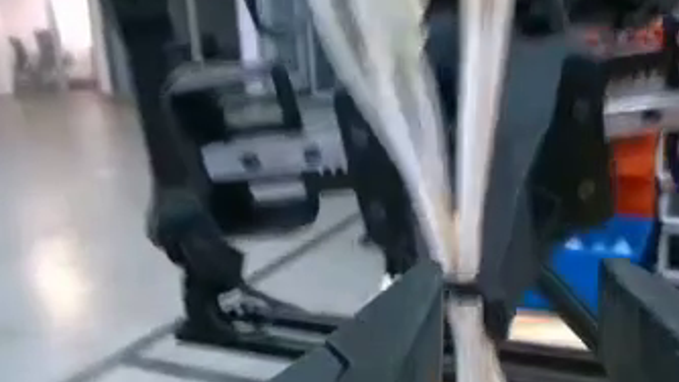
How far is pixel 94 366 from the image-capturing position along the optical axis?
257.6 cm

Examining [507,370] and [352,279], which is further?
[352,279]

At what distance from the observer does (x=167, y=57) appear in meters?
0.672

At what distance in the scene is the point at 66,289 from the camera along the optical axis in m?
3.376

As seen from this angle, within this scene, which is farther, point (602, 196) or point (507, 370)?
point (507, 370)

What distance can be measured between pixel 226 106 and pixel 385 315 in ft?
0.481

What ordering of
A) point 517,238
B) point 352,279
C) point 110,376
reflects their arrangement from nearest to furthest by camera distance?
point 517,238, point 110,376, point 352,279

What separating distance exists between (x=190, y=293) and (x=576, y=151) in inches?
25.00

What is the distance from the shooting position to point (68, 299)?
10.606 ft

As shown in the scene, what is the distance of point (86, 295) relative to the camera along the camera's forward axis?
326.7cm

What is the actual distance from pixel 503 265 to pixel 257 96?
4.25 inches

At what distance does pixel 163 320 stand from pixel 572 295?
259.2 centimetres

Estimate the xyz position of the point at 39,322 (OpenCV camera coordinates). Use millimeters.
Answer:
(-1243, 551, 3037)

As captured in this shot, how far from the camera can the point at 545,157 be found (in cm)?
17.4

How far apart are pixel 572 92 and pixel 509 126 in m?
0.024

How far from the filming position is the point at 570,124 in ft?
0.556

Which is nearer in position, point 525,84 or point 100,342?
point 525,84

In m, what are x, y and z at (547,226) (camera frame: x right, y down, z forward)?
(0.058, 0.010, 0.177)

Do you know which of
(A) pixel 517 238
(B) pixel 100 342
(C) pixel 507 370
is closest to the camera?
(A) pixel 517 238

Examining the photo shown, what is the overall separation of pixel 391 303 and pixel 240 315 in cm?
70.2

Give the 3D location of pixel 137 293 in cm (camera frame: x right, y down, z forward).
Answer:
(-90.9, 47.0, 323.6)

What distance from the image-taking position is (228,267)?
29.58 inches

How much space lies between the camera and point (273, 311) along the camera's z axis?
0.778 meters
